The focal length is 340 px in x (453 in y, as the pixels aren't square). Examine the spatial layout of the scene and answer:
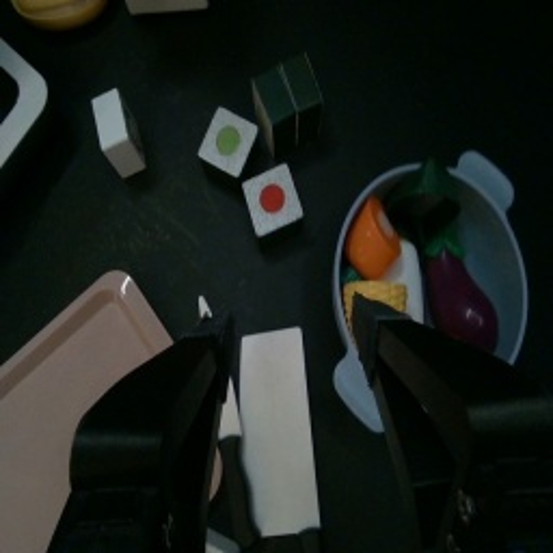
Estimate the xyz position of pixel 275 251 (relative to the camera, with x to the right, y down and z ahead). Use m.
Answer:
(0.000, -0.016, 0.280)

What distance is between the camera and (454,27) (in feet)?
1.03

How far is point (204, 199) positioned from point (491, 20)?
29.4 centimetres

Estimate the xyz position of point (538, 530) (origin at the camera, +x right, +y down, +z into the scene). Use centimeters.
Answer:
(5.0, 3.6, 6.3)

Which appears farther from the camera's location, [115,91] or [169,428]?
[115,91]

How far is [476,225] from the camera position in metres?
0.24

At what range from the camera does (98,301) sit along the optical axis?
0.888 ft

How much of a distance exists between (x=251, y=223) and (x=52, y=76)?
23.2 cm

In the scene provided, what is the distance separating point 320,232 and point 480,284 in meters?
0.12

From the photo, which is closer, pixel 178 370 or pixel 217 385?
pixel 178 370

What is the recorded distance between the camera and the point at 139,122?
31.3cm

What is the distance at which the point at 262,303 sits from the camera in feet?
0.89

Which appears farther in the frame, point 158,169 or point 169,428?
point 158,169

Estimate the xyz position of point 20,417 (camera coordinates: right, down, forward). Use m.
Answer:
(-0.199, 0.082, 0.261)

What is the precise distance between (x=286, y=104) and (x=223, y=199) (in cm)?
7.9

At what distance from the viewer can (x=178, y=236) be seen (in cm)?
28.8

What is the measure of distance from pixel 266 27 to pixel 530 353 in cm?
30.9

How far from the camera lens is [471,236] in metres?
0.25

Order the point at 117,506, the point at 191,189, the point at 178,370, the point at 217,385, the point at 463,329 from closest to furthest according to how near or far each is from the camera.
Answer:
the point at 117,506
the point at 178,370
the point at 217,385
the point at 463,329
the point at 191,189

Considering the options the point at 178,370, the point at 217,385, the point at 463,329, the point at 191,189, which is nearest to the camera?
the point at 178,370

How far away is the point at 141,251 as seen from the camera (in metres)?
0.29

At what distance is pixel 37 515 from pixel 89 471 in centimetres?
24.6

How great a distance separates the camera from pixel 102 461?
7.0 cm
